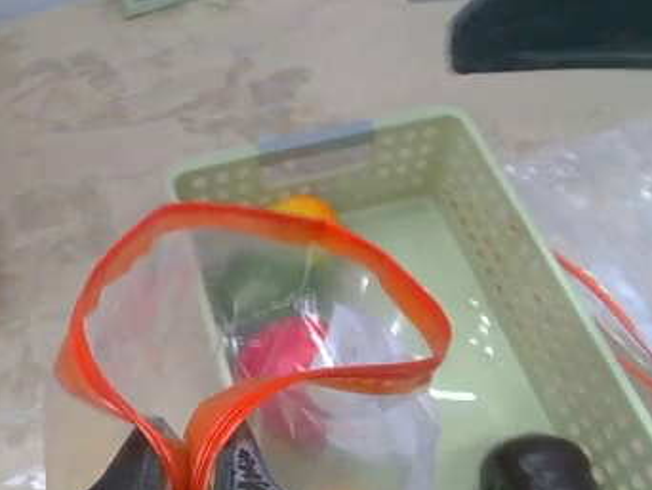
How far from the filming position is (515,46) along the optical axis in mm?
175

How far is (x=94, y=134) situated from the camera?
0.600m

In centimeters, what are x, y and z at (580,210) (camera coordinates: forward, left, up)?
(58.8, -19.0, 2.5)

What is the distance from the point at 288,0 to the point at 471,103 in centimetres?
20.2

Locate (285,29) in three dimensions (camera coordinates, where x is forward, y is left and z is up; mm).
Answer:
(690, 39, 194)

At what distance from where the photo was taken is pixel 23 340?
485mm

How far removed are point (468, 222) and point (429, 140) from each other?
0.063 meters

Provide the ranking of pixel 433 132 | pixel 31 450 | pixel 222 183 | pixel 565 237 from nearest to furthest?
pixel 31 450 → pixel 222 183 → pixel 433 132 → pixel 565 237

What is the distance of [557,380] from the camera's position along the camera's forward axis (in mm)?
468

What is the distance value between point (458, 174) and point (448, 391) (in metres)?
0.151

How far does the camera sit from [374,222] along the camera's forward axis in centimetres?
56.4

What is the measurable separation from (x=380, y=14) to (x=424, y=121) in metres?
0.232

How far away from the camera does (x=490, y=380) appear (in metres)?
0.496

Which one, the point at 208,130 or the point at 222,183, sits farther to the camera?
the point at 208,130

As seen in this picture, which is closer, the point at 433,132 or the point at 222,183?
the point at 222,183

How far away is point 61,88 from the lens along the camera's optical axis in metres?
0.629

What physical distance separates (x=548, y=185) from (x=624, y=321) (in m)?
0.133

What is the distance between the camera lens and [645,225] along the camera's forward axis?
0.584m

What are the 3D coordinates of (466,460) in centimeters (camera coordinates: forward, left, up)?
(46.1, -8.6, -13.3)

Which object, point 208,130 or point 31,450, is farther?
point 208,130

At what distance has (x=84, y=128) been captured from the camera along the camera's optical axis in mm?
603

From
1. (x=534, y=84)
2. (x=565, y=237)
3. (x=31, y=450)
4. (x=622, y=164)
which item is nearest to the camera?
(x=31, y=450)

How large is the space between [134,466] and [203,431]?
0.014m
